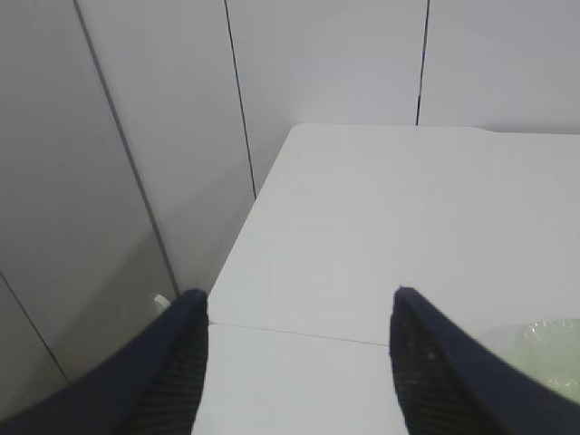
In this image, the depth of the desk at 381,227 is roughly 71.0 cm.
Seen from the camera, the point at 241,140 lies further off than the point at 449,343 by about 103.2 cm.
The point at 565,232 and the point at 56,310 differ in depth, and the closer of them is the point at 565,232.
The distance of the point at 389,119 from the desk at 381,227 is about 38.5 cm.
